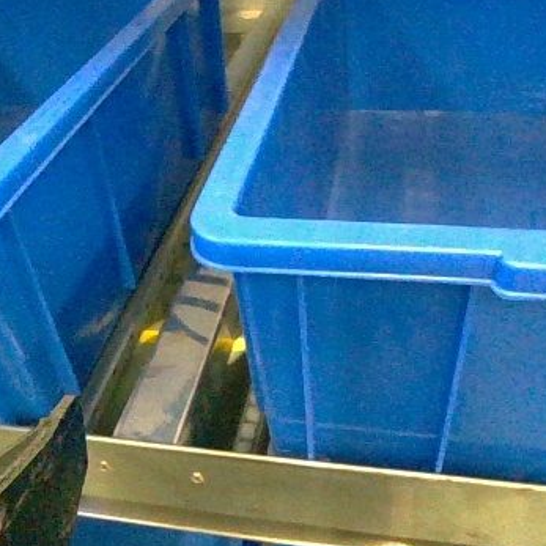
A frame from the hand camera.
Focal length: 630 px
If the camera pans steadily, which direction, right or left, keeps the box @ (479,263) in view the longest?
right

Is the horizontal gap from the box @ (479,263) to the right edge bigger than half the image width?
no

